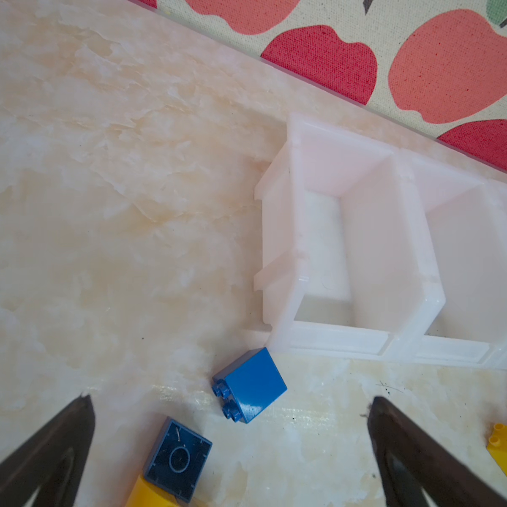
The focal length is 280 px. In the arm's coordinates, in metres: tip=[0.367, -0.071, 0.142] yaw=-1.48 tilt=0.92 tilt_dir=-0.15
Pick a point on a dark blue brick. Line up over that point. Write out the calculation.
Dark blue brick: at (179, 459)
Going straight down, the gripper lands at: (172, 396)
Error right in the picture ≈ 0.005 m
Error up in the picture ≈ -0.033 m
Picture right, in the arm's axes = (cos(yaw), sin(yaw)) = (cos(-1.48), sin(-1.48)) = (0.091, -0.996)
Picture up, in the arm's axes = (-sin(yaw), cos(yaw)) = (0.996, 0.091)
Move = error right * picture right + error up * picture up = 0.005 * (0.091, -0.996) + (-0.033) * (0.996, 0.091) = (-0.032, -0.008) m
Target = tip + move = (0.367, -0.071) + (-0.032, -0.008) = (0.335, -0.079) m
Distance to move = sqrt((-0.032)^2 + (-0.008)^2) = 0.033 m
Lined up before moving (within 0.02 m)? 0.033 >= 0.02, so no
